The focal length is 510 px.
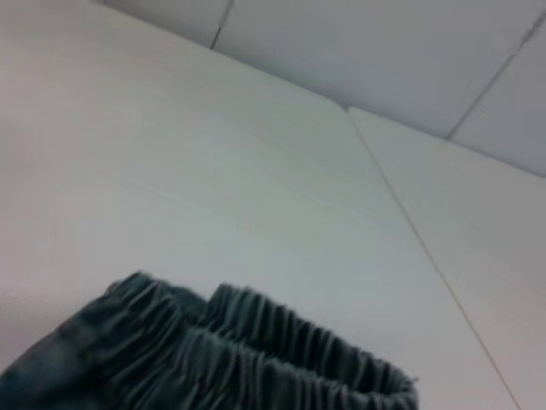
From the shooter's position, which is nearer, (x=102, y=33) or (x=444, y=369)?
(x=444, y=369)

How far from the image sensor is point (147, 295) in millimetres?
222

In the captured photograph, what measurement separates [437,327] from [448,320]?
0.02m

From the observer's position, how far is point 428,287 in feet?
1.46

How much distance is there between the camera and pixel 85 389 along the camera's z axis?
0.634 feet

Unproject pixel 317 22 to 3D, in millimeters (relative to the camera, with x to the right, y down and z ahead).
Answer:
(49, -229, 649)

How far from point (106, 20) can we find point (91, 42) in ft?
0.22

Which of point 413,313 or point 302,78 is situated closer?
point 413,313

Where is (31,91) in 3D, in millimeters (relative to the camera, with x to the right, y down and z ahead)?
(-190, -88, 401)

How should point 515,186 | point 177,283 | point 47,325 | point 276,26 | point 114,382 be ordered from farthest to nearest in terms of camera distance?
point 515,186 → point 276,26 → point 177,283 → point 47,325 → point 114,382

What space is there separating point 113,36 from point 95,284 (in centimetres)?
34.6

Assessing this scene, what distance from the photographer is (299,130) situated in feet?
1.91

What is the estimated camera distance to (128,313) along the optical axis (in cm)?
21.4

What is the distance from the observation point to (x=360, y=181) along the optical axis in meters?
0.55

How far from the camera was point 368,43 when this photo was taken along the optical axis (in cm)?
67.6

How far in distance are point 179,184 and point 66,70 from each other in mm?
155

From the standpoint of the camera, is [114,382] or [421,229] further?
[421,229]

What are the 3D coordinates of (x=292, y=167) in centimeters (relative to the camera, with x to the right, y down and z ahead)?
(1.3, -3.8, 50.4)

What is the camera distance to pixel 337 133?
0.62m

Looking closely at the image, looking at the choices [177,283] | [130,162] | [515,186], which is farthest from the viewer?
[515,186]

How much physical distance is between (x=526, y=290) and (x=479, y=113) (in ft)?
1.10

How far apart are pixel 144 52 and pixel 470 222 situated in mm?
409

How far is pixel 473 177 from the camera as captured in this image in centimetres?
72.9
